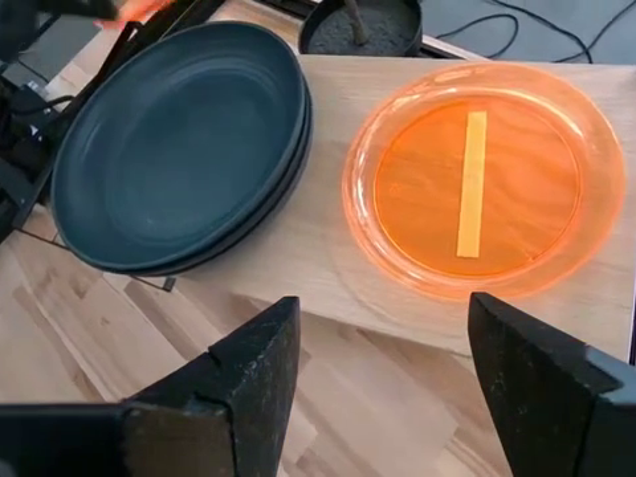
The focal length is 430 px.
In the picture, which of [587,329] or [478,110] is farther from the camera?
[478,110]

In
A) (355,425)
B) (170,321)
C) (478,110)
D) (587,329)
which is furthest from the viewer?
(170,321)

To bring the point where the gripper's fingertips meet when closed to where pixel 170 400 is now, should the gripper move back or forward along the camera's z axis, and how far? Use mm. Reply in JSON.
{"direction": "back", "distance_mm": 49}

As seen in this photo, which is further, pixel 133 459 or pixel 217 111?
pixel 217 111

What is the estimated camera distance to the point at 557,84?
251 mm

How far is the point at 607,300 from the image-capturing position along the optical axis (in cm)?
20.7

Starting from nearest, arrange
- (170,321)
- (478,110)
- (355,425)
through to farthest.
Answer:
(478,110), (355,425), (170,321)

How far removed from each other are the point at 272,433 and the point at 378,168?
8.70 inches

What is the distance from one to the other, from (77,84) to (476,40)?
1.424m

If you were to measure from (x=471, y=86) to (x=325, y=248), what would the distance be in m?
0.141

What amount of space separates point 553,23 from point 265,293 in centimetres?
173.1

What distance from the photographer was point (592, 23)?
4.777 feet

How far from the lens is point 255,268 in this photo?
0.286 m

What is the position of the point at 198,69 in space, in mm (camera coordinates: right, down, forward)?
(-91, -129, 333)

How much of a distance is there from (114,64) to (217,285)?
526 millimetres

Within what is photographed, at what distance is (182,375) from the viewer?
6.6cm

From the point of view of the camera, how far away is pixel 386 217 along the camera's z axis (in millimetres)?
267

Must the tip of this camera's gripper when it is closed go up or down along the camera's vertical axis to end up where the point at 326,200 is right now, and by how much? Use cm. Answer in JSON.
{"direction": "up", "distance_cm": 4.4}

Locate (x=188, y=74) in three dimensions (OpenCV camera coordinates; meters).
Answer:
(-0.099, -0.125, 0.335)

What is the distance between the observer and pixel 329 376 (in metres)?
0.390

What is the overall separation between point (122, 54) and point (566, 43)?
148.2 centimetres

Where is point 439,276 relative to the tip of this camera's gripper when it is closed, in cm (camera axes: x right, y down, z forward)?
(5.2, 0.3, 13.4)

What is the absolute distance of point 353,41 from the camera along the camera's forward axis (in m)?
0.421

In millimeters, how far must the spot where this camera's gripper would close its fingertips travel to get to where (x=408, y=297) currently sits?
142

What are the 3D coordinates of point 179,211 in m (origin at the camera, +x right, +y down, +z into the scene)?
(-0.093, -0.018, 0.295)

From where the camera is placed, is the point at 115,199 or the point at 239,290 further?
the point at 115,199

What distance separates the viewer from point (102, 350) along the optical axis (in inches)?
19.08
